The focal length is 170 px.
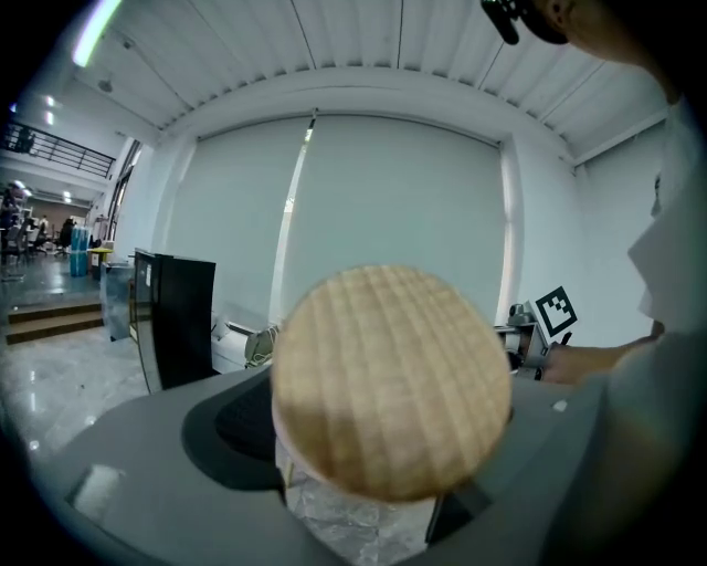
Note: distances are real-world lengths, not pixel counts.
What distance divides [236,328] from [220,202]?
1230 mm

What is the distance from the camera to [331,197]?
46.88 inches

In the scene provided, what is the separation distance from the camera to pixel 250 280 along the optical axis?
127.9cm

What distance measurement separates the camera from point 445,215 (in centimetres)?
109.8

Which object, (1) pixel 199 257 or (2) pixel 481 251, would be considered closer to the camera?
(2) pixel 481 251

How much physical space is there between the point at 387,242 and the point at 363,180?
519 mm

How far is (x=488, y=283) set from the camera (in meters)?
1.07

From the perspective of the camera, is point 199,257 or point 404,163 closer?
point 404,163

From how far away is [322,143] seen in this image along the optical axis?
1.19m

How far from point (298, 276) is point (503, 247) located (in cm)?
163.3

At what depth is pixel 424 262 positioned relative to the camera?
3.705 feet

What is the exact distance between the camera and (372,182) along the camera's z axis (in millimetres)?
1152

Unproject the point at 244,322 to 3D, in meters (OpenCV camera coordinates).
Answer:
(-0.965, 0.360, 1.304)

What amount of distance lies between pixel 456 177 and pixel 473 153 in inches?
14.16

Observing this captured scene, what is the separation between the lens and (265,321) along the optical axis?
128.6cm

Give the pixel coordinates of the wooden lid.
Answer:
(389,426)

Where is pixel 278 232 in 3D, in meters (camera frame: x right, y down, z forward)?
(-0.598, -0.393, 1.241)
